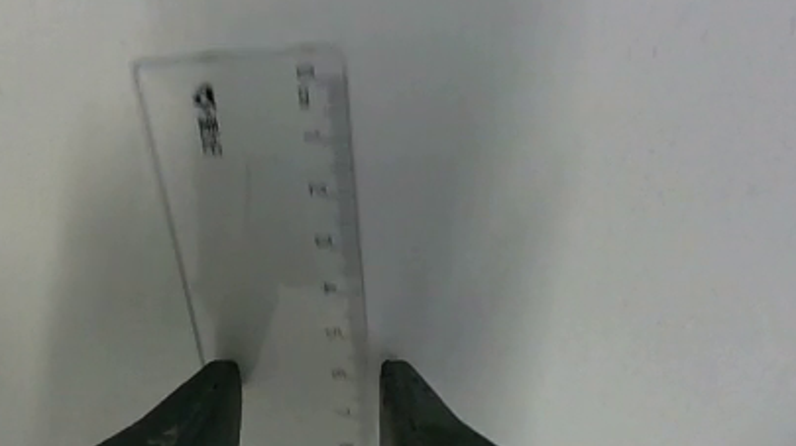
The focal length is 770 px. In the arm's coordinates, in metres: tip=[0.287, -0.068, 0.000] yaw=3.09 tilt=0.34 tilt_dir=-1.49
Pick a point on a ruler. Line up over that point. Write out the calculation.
Ruler: pixel (246, 124)
Spot straight below the gripper: (309, 364)
Error right in the picture ~ -0.010 m
Error up in the picture ~ 0.050 m
Picture right, in the arm's axes = (cos(yaw), sin(yaw)) = (cos(3.09), sin(3.09)) = (-0.999, 0.052)
Picture up, in the arm's axes = (-sin(yaw), cos(yaw)) = (-0.052, -0.999)
Move = error right * picture right + error up * picture up = -0.010 * (-0.999, 0.052) + 0.050 * (-0.052, -0.999) = (0.007, -0.050) m
Goal = tip + move = (0.287, -0.068) + (0.007, -0.050) = (0.294, -0.118) m
Length of the move = sqrt(0.007**2 + (-0.050)**2) = 0.050 m
Lined up before moving (within 0.02 m)? 0.050 >= 0.02, so no
